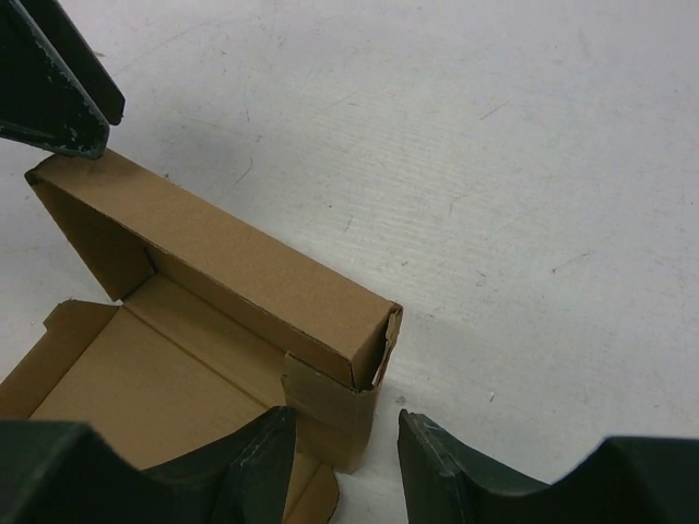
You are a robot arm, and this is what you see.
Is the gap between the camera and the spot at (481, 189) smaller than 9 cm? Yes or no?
No
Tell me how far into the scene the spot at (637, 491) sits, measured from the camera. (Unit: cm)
3.5 cm
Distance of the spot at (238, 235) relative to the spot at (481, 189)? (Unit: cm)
14.5 cm
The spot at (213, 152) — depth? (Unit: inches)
9.7 in
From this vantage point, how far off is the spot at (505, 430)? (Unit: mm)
170 mm
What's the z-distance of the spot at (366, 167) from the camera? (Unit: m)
0.233 m
